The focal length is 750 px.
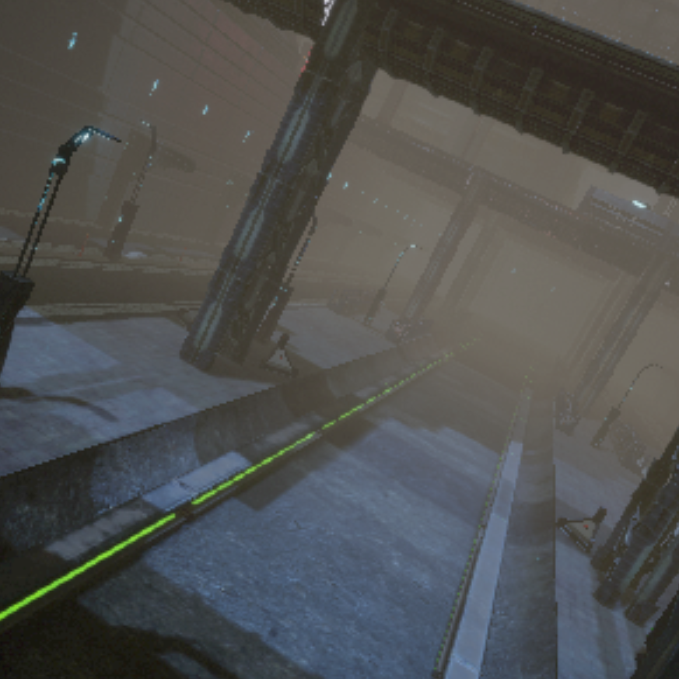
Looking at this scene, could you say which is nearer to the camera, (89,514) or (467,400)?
(89,514)

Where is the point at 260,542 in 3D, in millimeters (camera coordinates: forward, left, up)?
(16406, 1824, -4587)

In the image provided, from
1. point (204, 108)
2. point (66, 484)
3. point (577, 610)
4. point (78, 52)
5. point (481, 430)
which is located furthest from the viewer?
point (204, 108)

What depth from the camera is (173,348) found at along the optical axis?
914 inches

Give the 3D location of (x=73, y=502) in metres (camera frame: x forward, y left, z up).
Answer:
(13.64, 5.05, -3.11)

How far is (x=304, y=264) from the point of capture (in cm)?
6256

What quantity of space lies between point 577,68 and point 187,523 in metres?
14.0

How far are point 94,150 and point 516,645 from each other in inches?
1097

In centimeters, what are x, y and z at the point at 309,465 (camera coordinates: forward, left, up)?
(2238, 99, -387)

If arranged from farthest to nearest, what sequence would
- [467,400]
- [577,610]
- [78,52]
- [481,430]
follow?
[467,400], [481,430], [78,52], [577,610]

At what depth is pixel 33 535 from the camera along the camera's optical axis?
1233 cm

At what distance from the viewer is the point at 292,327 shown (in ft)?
115

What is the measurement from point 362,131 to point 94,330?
3852 centimetres

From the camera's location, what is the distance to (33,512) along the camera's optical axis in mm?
12619

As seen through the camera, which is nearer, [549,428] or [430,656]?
[430,656]

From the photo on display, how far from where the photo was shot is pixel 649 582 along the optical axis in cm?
1930

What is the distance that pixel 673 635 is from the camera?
14.2 meters

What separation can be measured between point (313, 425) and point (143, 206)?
71.9 feet

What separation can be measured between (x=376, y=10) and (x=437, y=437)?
18.6m

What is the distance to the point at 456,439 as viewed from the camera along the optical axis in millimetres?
34255

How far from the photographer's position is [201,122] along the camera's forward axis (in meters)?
42.1

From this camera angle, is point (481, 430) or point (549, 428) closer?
point (481, 430)

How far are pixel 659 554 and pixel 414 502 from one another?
7063 millimetres
